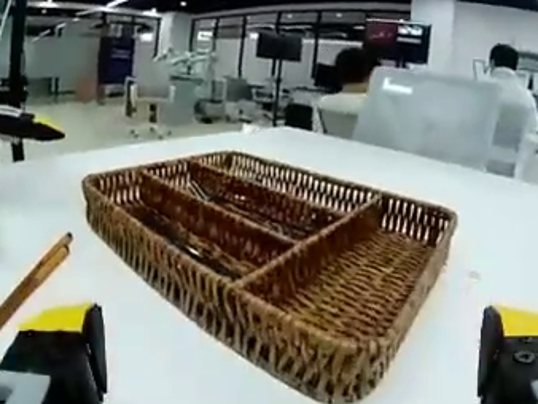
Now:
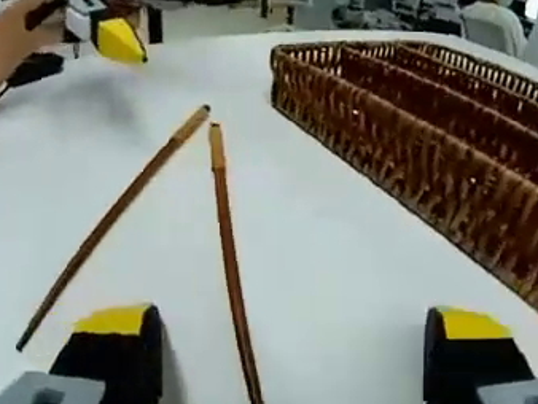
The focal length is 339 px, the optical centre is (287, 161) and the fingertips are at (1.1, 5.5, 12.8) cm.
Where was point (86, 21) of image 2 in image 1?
out of view
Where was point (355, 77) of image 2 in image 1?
[150, 195]
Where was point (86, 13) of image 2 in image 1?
out of view
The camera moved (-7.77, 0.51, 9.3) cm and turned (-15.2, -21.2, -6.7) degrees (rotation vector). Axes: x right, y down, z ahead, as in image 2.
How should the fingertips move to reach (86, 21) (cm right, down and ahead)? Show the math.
Same point in image 1: out of view, so can't triangulate
Depth: about 21.1 cm
Right of the camera: about -15.5 cm
Down from the camera: about -10.8 cm
From the fingertips = (right, down, depth) - fingertips = (-15.5, -10.8, 21.1) - (1.1, 5.5, 12.8) = (-16.6, -16.3, 8.3) cm
Would the fingertips close on that exact spot? no
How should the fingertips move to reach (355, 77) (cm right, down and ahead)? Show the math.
Same point in image 1: (150, 195)
Lens distortion: too large to triangulate
Depth: about 32.0 cm
Right of the camera: about 6.7 cm
Down from the camera: about -8.3 cm
From the fingertips = (right, down, depth) - fingertips = (6.7, -8.3, 32.0) - (1.1, 5.5, 12.8) = (5.6, -13.8, 19.2) cm
Would the fingertips close on that exact spot? no
